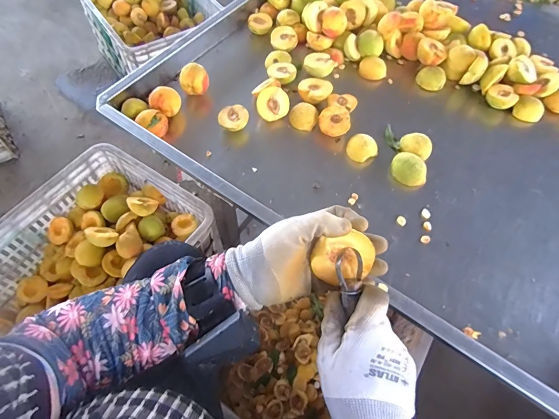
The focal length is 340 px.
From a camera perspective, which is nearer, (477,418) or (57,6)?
(477,418)

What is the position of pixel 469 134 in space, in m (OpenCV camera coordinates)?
(0.372, -0.148, 0.690)

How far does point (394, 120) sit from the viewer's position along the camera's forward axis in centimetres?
69.6

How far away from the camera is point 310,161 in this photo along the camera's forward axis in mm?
634

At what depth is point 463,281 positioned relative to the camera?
0.533 m

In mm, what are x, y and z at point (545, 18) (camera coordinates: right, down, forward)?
(679, -491, 906)

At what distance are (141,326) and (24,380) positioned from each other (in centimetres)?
9.6

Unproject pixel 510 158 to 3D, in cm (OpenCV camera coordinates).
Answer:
(43.4, -9.6, 66.7)

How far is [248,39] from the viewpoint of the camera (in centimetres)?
81.1

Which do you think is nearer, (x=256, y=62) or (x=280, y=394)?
(x=280, y=394)

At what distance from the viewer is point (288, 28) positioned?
2.529 feet

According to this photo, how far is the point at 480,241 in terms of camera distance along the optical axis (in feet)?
1.865

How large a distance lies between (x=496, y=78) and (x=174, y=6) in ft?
3.346

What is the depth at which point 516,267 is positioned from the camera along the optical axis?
0.552 metres

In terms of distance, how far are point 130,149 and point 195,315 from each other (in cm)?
99.7

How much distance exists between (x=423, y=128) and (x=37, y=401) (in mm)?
709

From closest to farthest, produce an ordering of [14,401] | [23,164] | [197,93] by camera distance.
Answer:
1. [14,401]
2. [197,93]
3. [23,164]

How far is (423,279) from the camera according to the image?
532 millimetres

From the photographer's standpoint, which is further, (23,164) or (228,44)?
(23,164)

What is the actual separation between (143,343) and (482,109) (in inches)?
31.41

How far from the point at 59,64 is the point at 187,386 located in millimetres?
1473

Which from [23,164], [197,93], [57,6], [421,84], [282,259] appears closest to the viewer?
[282,259]

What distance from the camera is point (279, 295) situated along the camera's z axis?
330 millimetres
